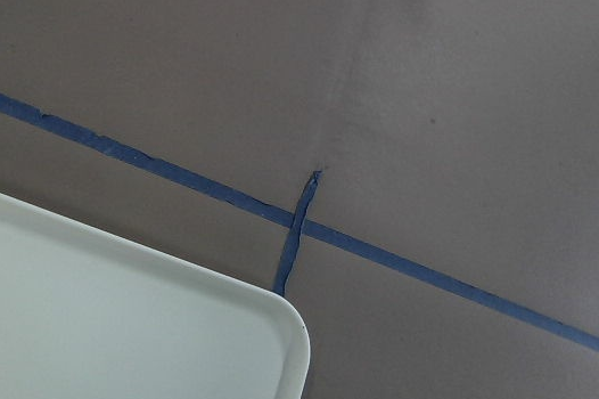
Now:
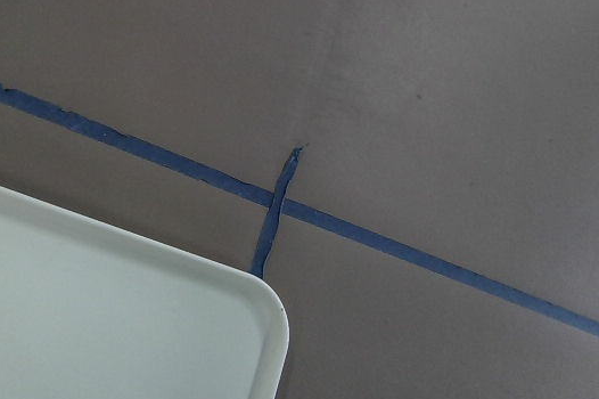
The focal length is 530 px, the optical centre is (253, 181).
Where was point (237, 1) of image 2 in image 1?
[260, 30]
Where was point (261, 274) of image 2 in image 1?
[282, 292]
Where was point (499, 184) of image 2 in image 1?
[510, 206]
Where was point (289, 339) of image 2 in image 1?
[310, 355]
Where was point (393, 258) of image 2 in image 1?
[409, 277]
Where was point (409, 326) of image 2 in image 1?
[424, 344]
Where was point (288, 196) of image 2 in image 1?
[308, 217]
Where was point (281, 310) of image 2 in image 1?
[303, 328]
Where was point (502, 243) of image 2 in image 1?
[514, 263]
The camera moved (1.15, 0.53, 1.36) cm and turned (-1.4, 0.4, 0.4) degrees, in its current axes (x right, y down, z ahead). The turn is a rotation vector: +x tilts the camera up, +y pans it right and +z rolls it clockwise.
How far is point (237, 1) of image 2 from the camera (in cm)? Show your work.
Match in image 1: (260, 30)
Lens distortion: small
Without the rotation = (260, 30) rotated by (1.4, -0.4, -0.4) degrees = (255, 16)
Disparity in x = 255 - 237 = 18 px
Pixels from centre = 255 - 253 = 2 px
Depth = (focal length * move right - pixels from centre * move ahead) / disparity = (530 * 1.15 - 2 * 1.36) / 18 = (609.5 - 2.72) / 18 = 606.78 / 18 = 33.7 cm
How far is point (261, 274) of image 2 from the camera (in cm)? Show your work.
Match in image 1: (282, 292)
Lens distortion: small
Without the rotation = (282, 292) rotated by (1.4, -0.4, -0.4) degrees = (279, 278)
Disparity in x = 279 - 261 = 18 px
Pixels from centre = 279 - 253 = 26 px
Depth = (focal length * move right - pixels from centre * move ahead) / disparity = (530 * 1.15 - 26 * 1.36) / 18 = (609.5 - 35.36) / 18 = 574.14 / 18 = 31.9 cm
